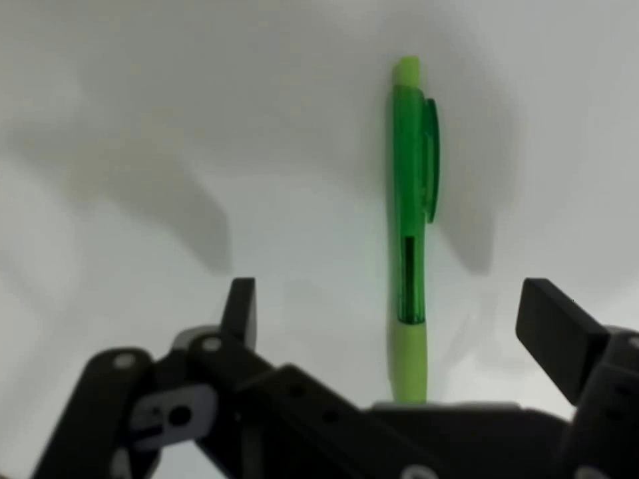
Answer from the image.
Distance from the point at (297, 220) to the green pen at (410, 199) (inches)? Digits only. 1.6
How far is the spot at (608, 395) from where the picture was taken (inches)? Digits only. 3.6
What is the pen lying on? A white surface
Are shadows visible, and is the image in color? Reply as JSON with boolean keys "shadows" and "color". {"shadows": true, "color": true}
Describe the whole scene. A green pen with lighter green ends lies on a plain white surface. Black gripper parts reach in from the bottom of the view, with a finger on either side. Soft gray shadows fall across the surface.
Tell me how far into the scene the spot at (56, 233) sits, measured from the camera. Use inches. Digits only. 6.6
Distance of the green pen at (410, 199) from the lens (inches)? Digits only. 6.6
